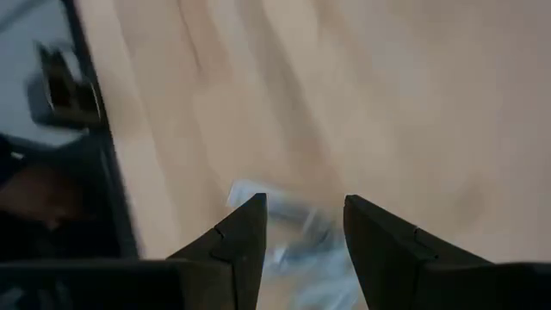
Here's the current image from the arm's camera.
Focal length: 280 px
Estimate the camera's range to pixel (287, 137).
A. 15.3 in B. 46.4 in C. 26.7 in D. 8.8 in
D.
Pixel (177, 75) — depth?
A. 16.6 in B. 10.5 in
B.
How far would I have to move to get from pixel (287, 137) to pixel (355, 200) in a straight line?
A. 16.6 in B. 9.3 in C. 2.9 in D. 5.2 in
D.
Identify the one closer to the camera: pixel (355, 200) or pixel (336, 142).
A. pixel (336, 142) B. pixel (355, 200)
B.
